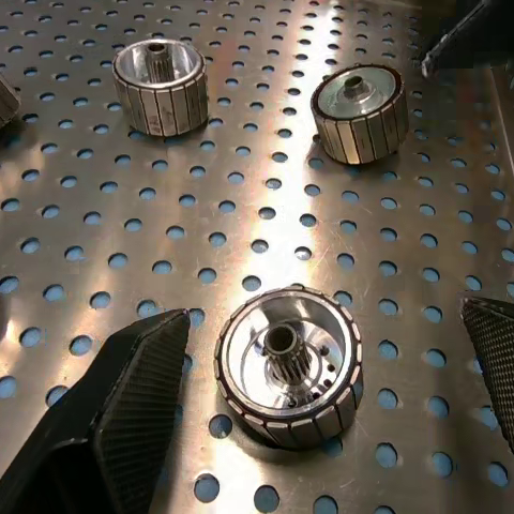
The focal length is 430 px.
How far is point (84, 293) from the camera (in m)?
0.13
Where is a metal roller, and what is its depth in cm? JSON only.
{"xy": [160, 74], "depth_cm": 15.9}
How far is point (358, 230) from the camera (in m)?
0.15
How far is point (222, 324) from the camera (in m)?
0.13
